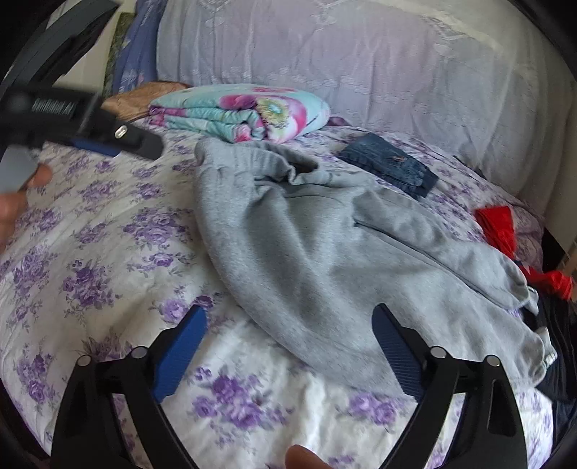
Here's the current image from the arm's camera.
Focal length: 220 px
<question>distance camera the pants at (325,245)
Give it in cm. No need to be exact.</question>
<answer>~23 cm.</answer>
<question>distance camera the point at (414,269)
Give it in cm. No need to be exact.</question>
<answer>~24 cm.</answer>
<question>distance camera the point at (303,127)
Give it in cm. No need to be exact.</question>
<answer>~53 cm.</answer>
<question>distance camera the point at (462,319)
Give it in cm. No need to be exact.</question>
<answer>~20 cm.</answer>
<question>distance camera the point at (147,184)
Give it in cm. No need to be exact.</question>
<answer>~26 cm.</answer>
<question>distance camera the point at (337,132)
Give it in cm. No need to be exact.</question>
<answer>~68 cm.</answer>
